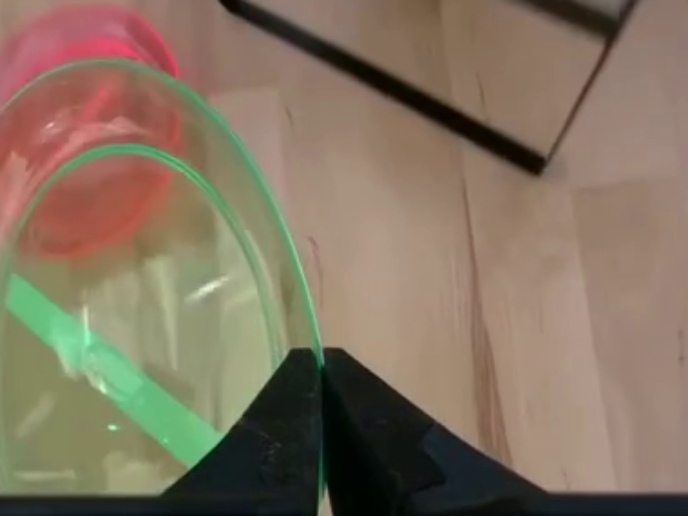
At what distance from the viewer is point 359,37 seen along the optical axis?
1.069 feet

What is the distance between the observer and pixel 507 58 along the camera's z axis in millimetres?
311

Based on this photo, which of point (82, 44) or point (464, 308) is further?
point (82, 44)

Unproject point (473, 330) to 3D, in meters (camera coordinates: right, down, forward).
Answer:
(0.061, 0.035, 0.295)

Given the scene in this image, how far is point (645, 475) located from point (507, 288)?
0.326 ft

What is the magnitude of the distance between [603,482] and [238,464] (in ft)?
0.856

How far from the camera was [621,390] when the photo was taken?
0.281 m

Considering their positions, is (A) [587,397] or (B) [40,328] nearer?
(B) [40,328]

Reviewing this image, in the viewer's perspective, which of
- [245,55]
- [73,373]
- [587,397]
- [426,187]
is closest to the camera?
[73,373]

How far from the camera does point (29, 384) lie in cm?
14.9

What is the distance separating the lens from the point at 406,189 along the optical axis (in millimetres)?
310

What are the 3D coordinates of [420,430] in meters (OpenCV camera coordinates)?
(0.009, 0.021, 0.074)

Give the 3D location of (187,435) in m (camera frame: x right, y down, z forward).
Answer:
(-0.037, 0.042, 0.136)

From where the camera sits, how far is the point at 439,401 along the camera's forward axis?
29.3 cm

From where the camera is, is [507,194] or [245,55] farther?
[245,55]

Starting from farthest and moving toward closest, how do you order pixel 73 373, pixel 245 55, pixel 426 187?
pixel 245 55, pixel 426 187, pixel 73 373

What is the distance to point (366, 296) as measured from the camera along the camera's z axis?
305mm

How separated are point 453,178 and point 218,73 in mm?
147

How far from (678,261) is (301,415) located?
10.25 inches

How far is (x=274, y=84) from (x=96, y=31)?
0.411ft

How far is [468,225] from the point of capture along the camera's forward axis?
0.302m

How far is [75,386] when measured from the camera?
0.145 metres

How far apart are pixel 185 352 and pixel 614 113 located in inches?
9.66
